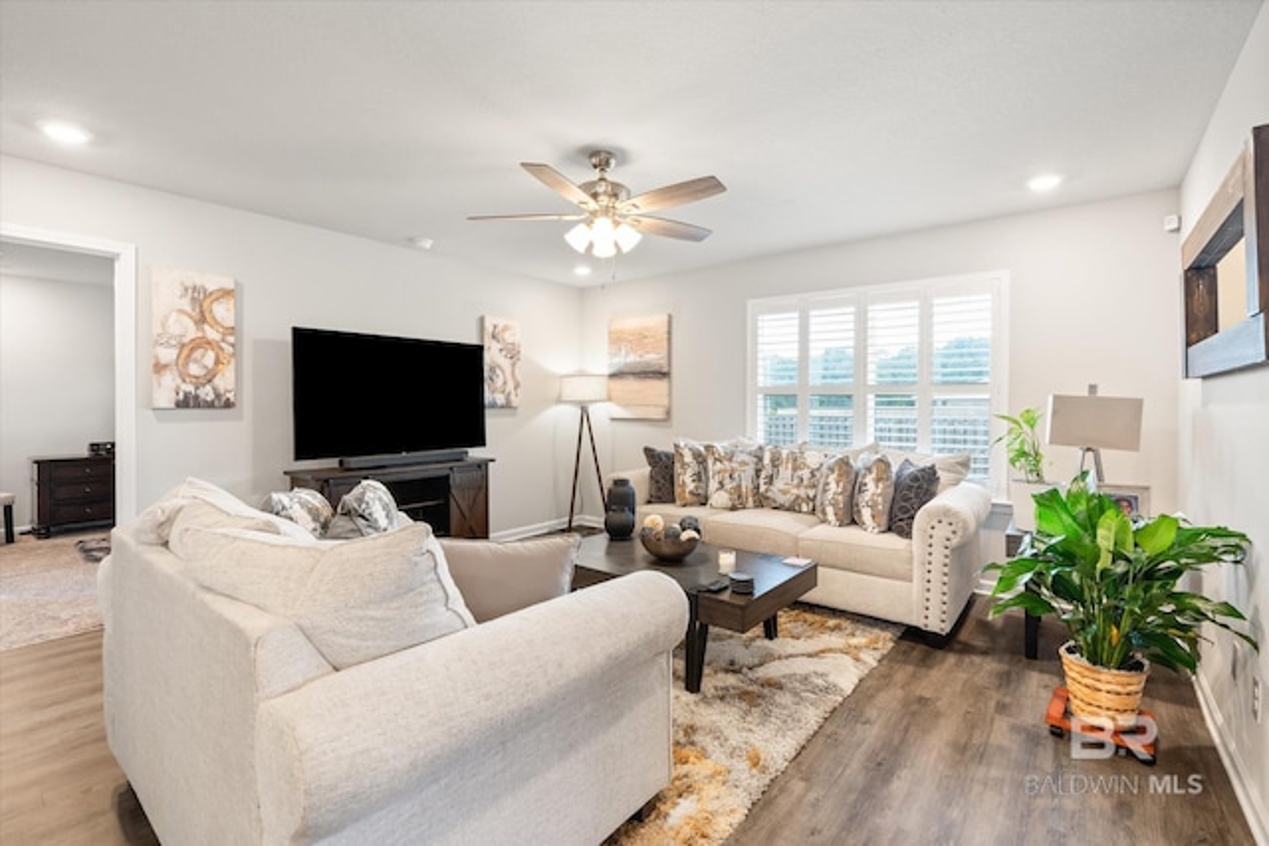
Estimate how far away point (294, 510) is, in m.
2.482
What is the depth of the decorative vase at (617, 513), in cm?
348.8
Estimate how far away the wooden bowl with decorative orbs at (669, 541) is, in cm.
299.0
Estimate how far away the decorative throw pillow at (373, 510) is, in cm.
233.0
